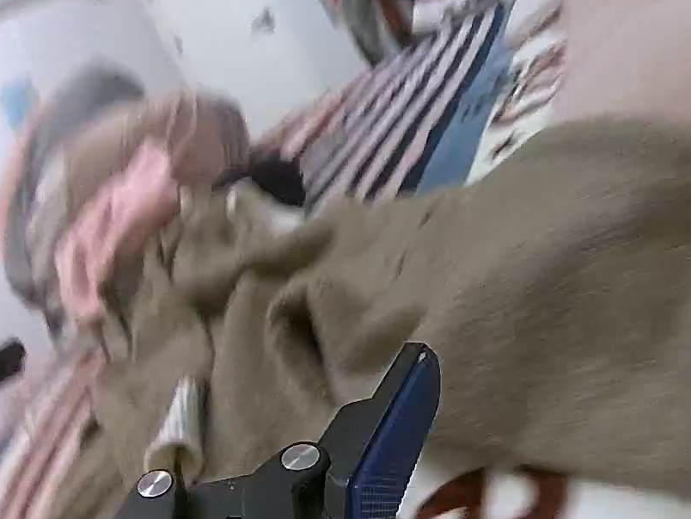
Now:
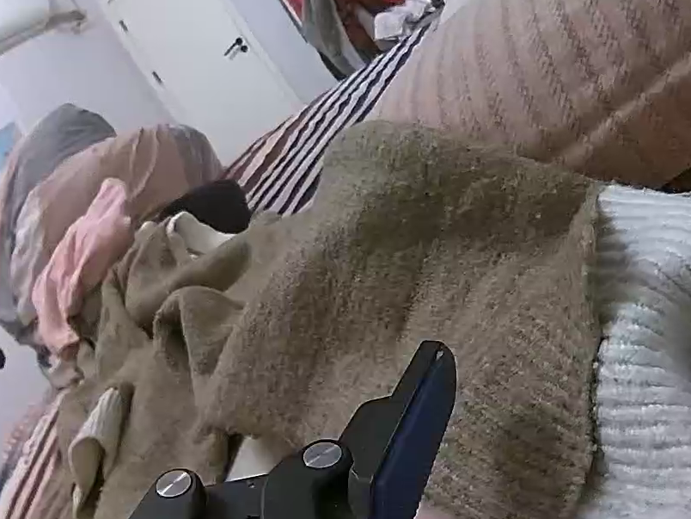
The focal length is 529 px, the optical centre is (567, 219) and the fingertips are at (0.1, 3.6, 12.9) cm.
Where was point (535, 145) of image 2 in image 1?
out of view
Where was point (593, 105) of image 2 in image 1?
out of view
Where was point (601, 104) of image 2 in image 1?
out of view
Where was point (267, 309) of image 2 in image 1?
[491, 304]
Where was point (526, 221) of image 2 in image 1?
out of view
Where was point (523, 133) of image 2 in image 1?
out of view
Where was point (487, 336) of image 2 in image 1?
out of view
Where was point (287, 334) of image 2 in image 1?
[516, 334]
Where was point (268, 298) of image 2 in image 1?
[494, 292]
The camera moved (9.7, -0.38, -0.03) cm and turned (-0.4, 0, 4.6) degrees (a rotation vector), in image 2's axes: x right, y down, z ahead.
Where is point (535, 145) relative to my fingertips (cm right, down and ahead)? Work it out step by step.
Same point in image 1: out of view, so can't triangulate
Depth ≈ 18.0 cm
Right of the camera = (x - centre x) * depth / focal length = (535 - 567) * 18.0 / 529 = -1.1 cm
Down from the camera = (y - centre y) * depth / focal length = (145 - 219) * 18.0 / 529 = -2.5 cm
From the fingertips = (right, down, depth) - fingertips = (-1.1, -2.5, 18.0) - (0.1, 3.6, 12.9) = (-1.2, -6.1, 5.1) cm
Between the fingers? no
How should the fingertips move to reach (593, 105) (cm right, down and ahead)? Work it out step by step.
Same point in image 1: out of view, so can't triangulate
Depth ≈ 17.3 cm
Right of the camera = (x - centre x) * depth / focal length = (593 - 567) * 17.3 / 529 = 0.9 cm
Down from the camera = (y - centre y) * depth / focal length = (105 - 219) * 17.3 / 529 = -3.7 cm
From the fingertips = (right, down, depth) - fingertips = (0.9, -3.7, 17.3) - (0.1, 3.6, 12.9) = (0.8, -7.3, 4.4) cm
Between the fingers? no
